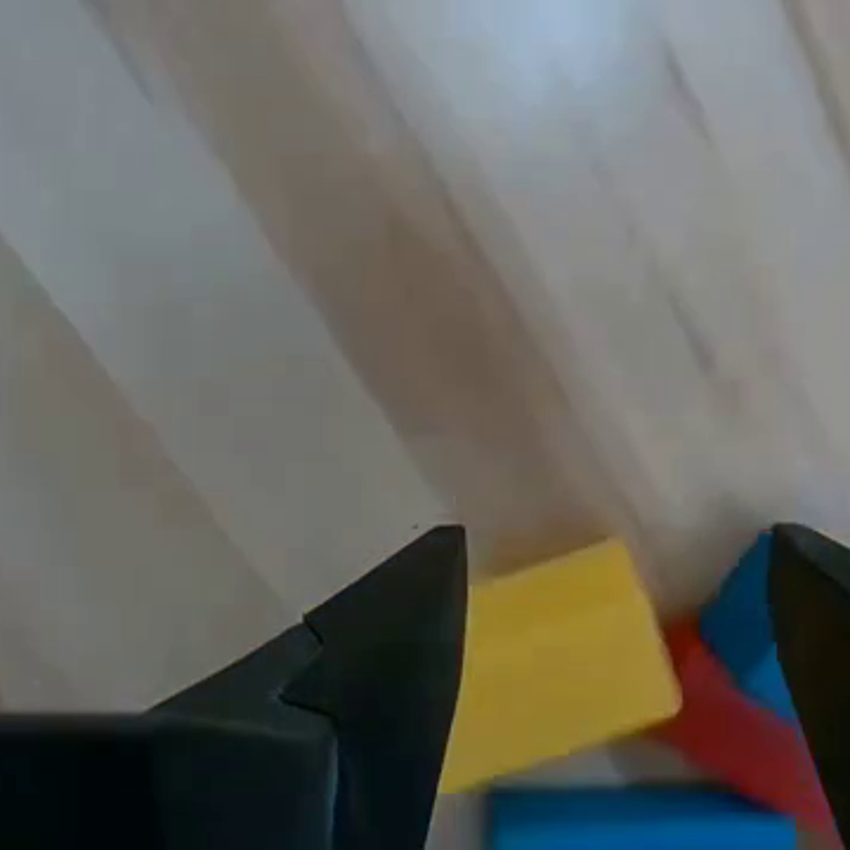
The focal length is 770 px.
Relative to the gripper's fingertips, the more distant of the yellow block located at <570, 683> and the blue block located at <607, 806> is the blue block.
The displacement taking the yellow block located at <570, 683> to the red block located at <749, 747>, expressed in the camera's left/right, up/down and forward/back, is 4 cm right, 2 cm down and 2 cm forward.
